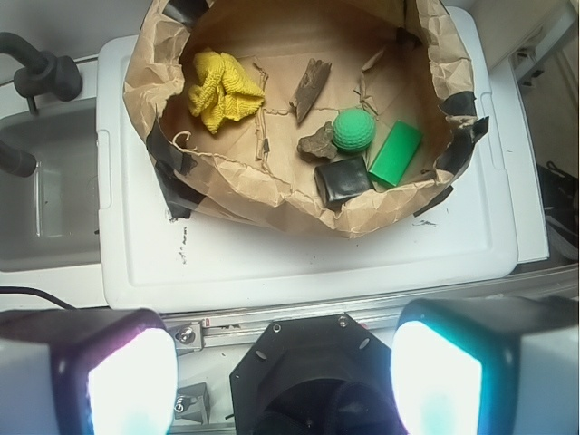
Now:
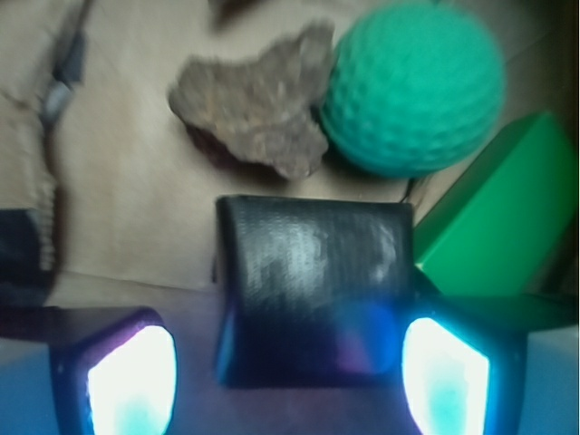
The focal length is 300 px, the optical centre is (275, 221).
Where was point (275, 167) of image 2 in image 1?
[327, 156]
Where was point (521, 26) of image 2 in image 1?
[393, 89]
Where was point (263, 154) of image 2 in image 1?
[323, 154]
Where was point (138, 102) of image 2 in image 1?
[286, 152]
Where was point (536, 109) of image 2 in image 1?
[404, 115]
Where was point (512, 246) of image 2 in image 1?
[397, 158]
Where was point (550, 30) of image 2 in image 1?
[405, 84]
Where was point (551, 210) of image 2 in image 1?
[409, 145]
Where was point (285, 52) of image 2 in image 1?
[322, 131]
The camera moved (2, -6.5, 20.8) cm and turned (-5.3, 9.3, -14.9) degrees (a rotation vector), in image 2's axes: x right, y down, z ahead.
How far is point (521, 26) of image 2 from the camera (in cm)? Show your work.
Same point in image 1: (393, 89)
Lens distortion: too large to triangulate
Depth by eye ≈ 8.8 cm
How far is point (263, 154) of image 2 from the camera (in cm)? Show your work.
Same point in image 1: (323, 154)
Lens distortion: small
Corrected for the turn = (323, 154) rotated by (5.3, -9.3, 14.9) degrees = (294, 134)
Parallax in x = 294 - 263 = 31 px
Pixels from centre = 294 - 275 = 19 px
Depth = (focal length · move right - pixels from centre · move ahead) / parallax = (300 · 2 - 19 · 20.8) / 31 = (600 - 395.2) / 31 = 204.8 / 31 = 6.6 cm
